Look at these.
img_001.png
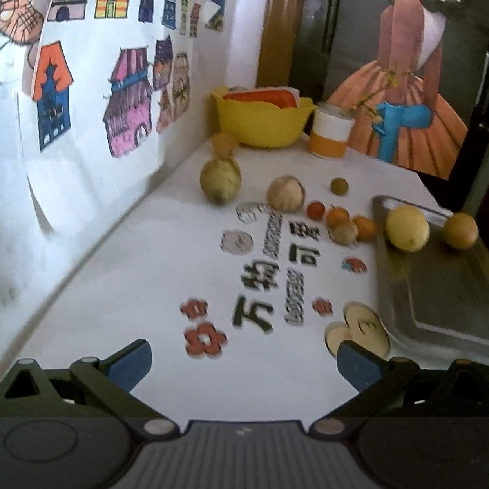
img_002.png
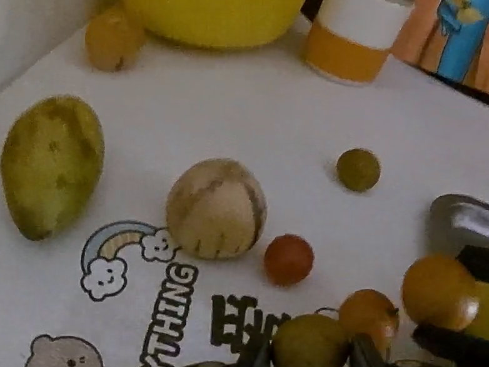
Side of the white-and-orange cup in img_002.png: right.
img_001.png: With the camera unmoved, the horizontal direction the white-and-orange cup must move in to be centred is left.
